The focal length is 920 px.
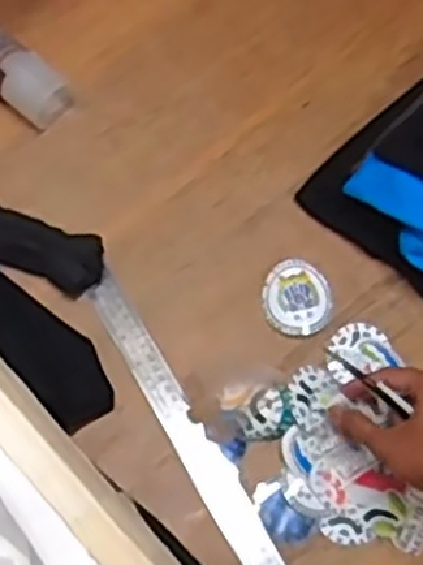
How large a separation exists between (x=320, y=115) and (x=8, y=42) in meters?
0.278

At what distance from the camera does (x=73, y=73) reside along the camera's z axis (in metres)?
0.857

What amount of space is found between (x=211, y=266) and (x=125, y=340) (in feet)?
0.316

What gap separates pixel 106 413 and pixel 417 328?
269mm

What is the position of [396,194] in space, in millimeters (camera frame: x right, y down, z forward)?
(145, -67, 740)

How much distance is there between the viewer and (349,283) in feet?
2.563

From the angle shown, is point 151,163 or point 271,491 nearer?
point 271,491

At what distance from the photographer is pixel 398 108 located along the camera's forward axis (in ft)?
2.707

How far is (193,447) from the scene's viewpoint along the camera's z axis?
72.8cm

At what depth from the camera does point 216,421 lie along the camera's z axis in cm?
73.4

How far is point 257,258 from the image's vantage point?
788 millimetres

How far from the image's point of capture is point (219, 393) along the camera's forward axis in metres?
0.741

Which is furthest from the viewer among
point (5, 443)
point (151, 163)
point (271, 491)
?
point (151, 163)

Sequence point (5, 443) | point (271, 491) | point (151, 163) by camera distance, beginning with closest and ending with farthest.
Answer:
1. point (5, 443)
2. point (271, 491)
3. point (151, 163)

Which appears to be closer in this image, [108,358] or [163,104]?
[108,358]

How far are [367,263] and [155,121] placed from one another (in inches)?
8.77

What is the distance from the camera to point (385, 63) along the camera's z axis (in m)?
0.854

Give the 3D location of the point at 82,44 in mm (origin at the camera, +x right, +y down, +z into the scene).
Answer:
(-119, -215, 869)

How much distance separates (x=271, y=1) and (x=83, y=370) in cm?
38.2

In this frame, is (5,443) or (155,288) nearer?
(5,443)

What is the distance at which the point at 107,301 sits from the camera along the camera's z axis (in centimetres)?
76.9

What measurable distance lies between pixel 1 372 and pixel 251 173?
32.3 centimetres

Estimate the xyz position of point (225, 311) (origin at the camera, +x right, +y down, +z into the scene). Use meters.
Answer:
(0.012, 0.025, 0.771)
